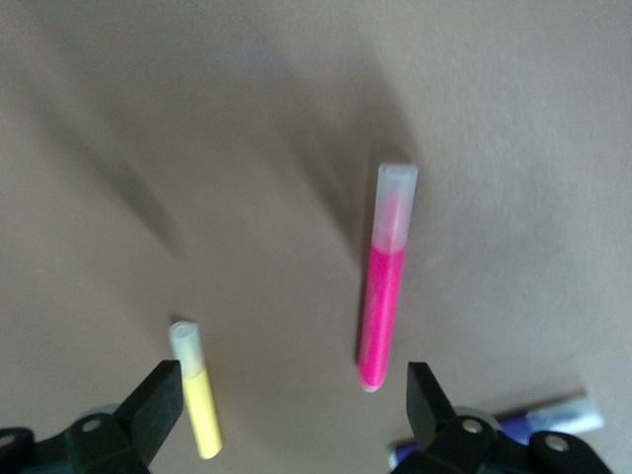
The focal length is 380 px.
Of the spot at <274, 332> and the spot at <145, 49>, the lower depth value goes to the spot at <145, 49>.
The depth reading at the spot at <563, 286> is 175 mm.
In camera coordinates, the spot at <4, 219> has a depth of 199 mm.
